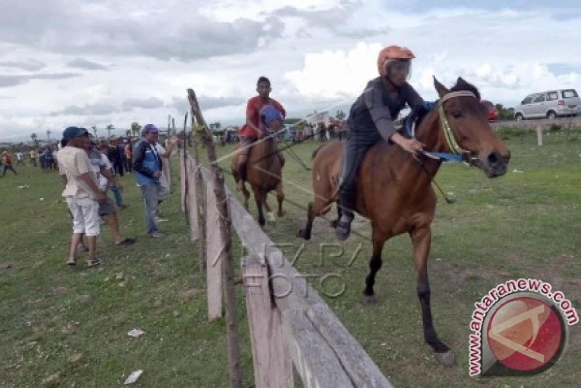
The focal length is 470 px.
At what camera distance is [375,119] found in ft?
13.5

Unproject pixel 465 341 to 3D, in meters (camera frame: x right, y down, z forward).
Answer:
(1.52, 1.28, 4.10)

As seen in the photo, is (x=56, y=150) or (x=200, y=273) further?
(x=56, y=150)

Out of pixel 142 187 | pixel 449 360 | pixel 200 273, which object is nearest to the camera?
pixel 449 360

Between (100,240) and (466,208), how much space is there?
695 cm

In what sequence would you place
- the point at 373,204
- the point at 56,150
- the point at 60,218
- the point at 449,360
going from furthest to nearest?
the point at 56,150 > the point at 60,218 > the point at 373,204 > the point at 449,360

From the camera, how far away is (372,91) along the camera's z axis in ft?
13.9

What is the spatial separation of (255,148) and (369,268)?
11.2ft

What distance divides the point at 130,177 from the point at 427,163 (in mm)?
19736

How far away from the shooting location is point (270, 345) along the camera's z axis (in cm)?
239

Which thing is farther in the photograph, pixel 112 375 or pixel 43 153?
pixel 43 153

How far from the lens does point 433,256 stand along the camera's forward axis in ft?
20.7

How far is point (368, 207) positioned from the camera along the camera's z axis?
4801 millimetres

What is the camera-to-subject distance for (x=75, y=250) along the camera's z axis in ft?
23.7

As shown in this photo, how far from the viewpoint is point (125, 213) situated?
11719 millimetres

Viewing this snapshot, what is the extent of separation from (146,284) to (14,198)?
47.7 feet

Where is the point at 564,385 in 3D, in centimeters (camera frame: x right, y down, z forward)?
(196, 137, 338)

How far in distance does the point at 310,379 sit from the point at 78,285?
569cm

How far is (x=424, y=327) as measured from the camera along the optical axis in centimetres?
405

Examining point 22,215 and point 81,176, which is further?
point 22,215

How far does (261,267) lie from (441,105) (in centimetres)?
218

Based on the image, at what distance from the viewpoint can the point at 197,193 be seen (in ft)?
22.7

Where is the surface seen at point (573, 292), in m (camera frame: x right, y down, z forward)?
(2.93, 1.02, 4.89)
